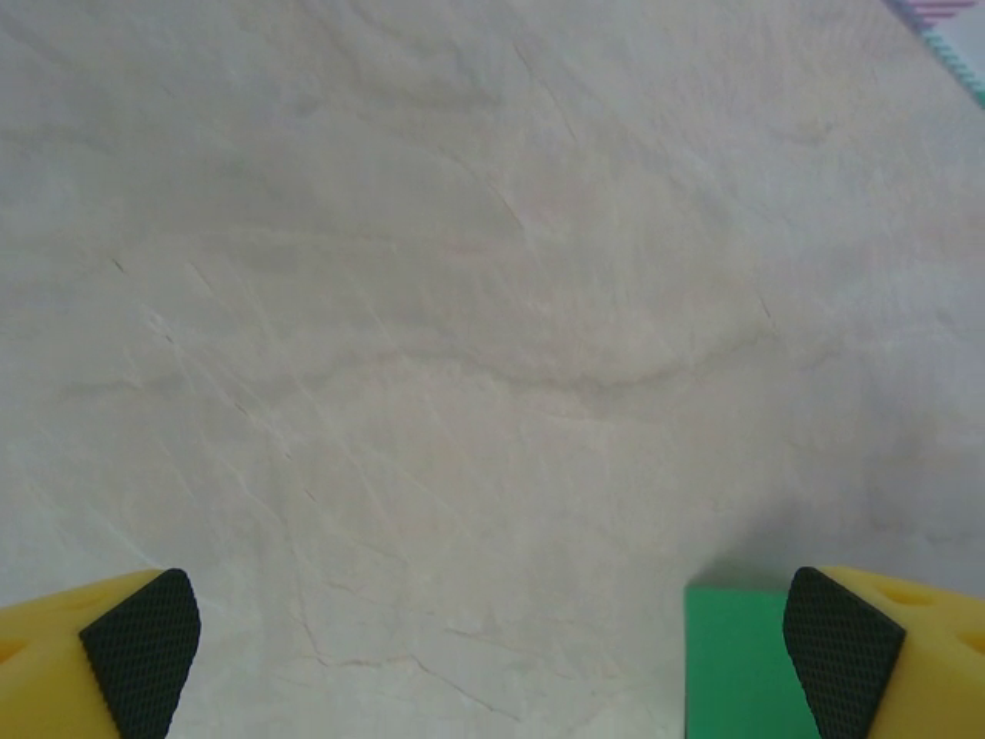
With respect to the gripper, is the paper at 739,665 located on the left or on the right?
right
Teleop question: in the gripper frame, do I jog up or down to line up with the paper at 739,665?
down
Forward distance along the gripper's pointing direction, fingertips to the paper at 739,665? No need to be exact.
0.13 m
